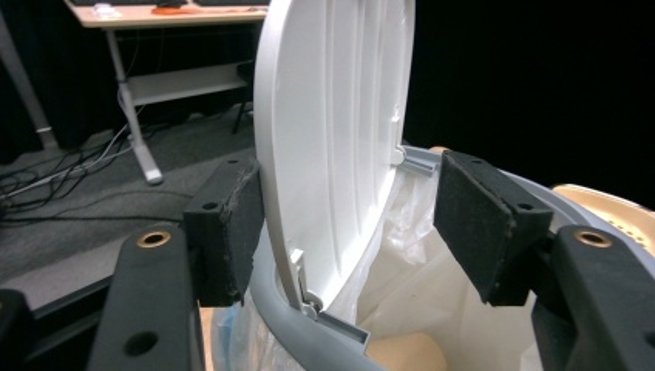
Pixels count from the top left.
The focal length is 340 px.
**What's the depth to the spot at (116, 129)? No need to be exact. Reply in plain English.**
That's 189 centimetres.

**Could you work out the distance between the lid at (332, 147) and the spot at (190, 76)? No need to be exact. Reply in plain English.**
Just about 201 centimetres.

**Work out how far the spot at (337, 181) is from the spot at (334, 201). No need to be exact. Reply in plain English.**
Looks like 1 centimetre.

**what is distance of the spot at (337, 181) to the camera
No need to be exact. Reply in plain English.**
About 16 centimetres.

